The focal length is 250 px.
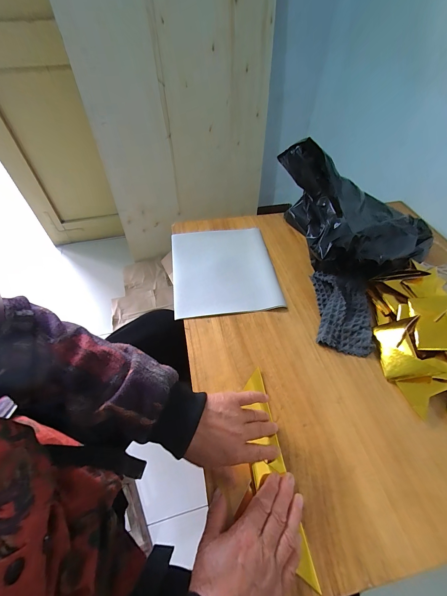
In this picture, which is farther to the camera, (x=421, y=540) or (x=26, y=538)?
(x=421, y=540)

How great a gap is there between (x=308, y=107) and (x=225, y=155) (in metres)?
0.384

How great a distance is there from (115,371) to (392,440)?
37.8 cm

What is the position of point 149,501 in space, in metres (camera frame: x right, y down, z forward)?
(-0.189, 0.520, 0.651)

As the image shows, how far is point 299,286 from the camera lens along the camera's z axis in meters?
0.528

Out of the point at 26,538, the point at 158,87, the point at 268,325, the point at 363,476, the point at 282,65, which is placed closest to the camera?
the point at 26,538

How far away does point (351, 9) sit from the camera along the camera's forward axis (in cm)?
82.2

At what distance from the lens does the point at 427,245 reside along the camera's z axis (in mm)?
553

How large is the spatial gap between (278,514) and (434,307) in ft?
1.275

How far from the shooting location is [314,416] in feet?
1.209

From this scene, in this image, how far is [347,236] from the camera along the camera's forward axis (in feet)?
1.521

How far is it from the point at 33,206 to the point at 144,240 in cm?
46.5

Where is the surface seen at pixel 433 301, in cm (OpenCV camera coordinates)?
(35.0, 0.7, 42.4)

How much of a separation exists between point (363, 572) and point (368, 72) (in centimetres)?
136.2

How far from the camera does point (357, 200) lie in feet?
1.994

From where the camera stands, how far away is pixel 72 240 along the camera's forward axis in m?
1.199

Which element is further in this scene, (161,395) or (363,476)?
(363,476)

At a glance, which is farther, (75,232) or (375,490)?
(75,232)

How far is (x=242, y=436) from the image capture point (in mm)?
294

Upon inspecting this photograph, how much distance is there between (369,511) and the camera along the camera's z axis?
0.304m

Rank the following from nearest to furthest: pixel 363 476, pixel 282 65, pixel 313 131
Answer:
pixel 363 476 < pixel 282 65 < pixel 313 131

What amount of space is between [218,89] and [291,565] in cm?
119.4

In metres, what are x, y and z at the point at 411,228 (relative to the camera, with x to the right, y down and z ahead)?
(0.387, -0.142, 0.523)
